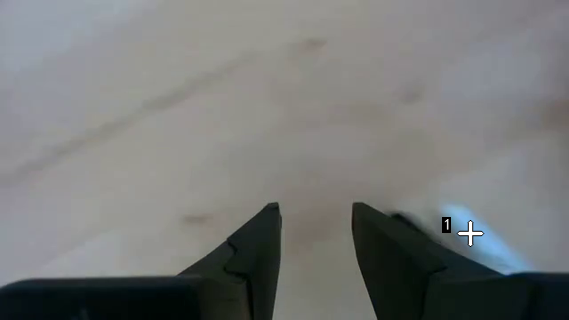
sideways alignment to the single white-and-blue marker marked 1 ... right 3 inches
